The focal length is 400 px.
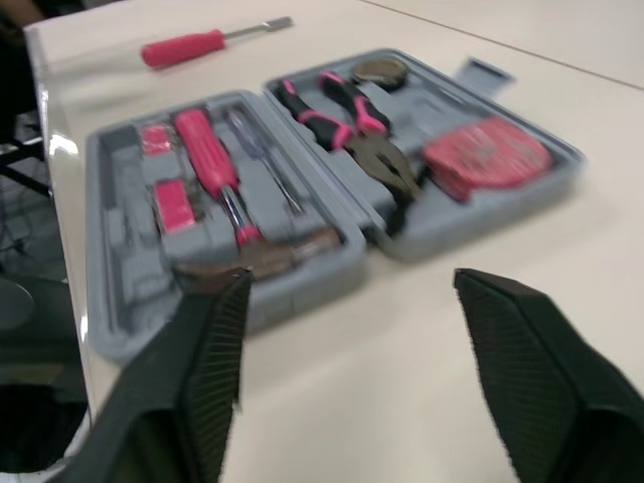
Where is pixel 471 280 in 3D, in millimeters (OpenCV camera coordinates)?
(35, 8, 94)

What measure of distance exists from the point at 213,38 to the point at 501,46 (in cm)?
28.9

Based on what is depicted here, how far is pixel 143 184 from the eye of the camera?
9.65 inches

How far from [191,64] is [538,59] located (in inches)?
12.93

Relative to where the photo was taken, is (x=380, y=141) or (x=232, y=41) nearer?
(x=380, y=141)

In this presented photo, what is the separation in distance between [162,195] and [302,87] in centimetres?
14.6

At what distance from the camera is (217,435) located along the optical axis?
2.82 inches

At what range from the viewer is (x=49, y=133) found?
33.2 centimetres

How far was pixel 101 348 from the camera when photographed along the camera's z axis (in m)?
0.150

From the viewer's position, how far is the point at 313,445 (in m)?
0.133

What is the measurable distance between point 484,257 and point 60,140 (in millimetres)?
332

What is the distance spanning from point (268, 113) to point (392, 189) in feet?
0.368

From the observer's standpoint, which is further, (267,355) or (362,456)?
(267,355)

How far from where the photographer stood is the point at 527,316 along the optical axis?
0.231 feet

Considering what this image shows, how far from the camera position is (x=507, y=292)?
7.9cm

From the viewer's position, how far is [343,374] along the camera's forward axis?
14.9 centimetres

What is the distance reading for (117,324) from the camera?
159mm

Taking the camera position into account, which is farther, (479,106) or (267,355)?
(479,106)

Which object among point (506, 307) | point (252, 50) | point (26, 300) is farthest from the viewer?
point (252, 50)

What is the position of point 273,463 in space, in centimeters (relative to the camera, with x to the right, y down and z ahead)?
(-1.7, 7.2, 13.0)

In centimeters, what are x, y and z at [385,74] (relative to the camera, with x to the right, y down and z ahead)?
(4.7, -12.8, 29.8)

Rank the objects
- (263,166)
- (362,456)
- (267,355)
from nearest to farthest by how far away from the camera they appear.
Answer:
1. (362,456)
2. (267,355)
3. (263,166)

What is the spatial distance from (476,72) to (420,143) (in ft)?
0.256
